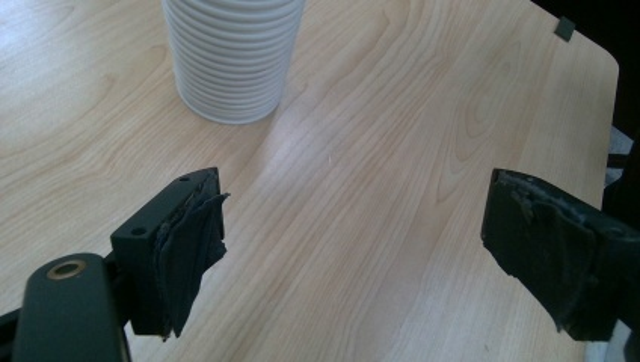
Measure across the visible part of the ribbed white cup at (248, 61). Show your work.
True size ≈ 6.5 cm
Edge pixels: (174, 61), (289, 61)
Size in pixels = 289 - 174 = 115 px
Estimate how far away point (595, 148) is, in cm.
31.1
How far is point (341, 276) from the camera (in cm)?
19.0
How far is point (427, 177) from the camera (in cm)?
24.0
